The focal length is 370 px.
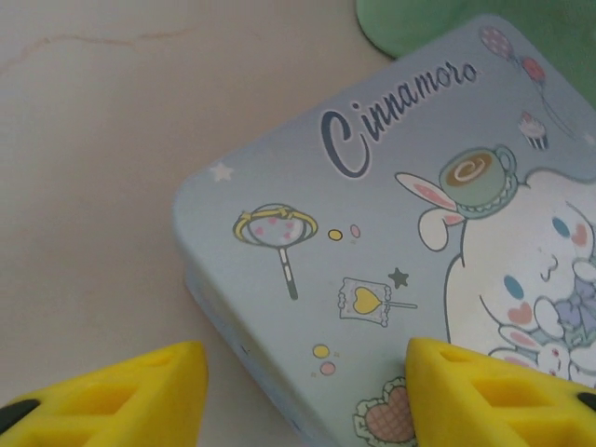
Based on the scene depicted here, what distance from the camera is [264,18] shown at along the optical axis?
0.733 ft

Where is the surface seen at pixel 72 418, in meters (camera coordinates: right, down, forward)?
(-0.037, 0.032, 0.059)

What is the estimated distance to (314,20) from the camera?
0.235 meters

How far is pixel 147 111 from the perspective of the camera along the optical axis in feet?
0.587

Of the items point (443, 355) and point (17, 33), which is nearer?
point (443, 355)

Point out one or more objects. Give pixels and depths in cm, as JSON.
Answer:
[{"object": "tin", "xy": [372, 205], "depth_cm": 10.1}]

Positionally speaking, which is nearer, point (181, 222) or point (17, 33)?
point (181, 222)

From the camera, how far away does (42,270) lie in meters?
0.142

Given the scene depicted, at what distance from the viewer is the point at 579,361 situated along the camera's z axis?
10.5cm

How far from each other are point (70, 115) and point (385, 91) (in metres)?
0.143

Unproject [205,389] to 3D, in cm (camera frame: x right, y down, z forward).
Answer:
(-2.4, 4.3, 9.5)

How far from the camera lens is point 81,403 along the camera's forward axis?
67mm

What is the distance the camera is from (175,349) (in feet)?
0.278

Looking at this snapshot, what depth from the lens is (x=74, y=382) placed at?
0.071 m

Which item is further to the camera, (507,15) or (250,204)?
(507,15)

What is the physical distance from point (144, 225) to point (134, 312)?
3.7 centimetres

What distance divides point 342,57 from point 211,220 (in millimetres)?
184
